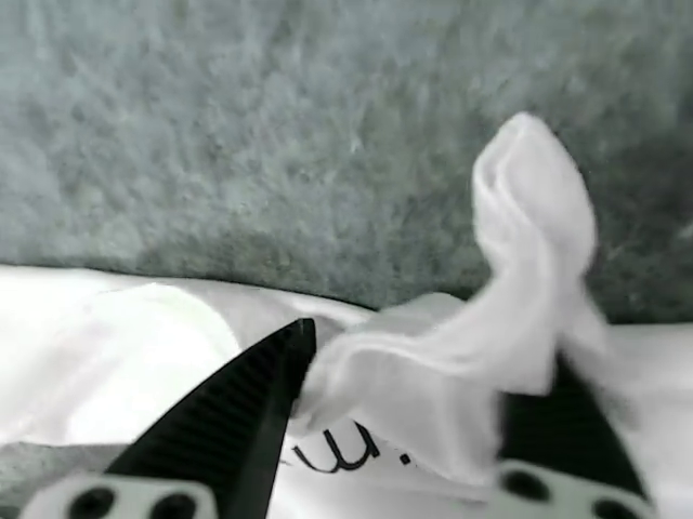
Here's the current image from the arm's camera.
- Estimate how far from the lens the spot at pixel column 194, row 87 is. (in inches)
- The estimated depth of the spot at pixel column 194, row 87 from the camera is 4.2 in.
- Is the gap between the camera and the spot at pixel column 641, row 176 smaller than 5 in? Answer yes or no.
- yes
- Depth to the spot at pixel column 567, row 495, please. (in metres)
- From the lens, the spot at pixel column 567, row 495 is about 0.073 m away.
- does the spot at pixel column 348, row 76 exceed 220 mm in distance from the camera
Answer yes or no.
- no
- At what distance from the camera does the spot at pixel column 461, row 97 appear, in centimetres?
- Relative to the camera, the spot at pixel column 461, row 97 sits at a depth of 9.6 cm.
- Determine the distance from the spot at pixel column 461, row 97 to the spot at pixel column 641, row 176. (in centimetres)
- Straight-line distance, the spot at pixel column 461, row 97 to the spot at pixel column 641, row 176: 4.0 cm.
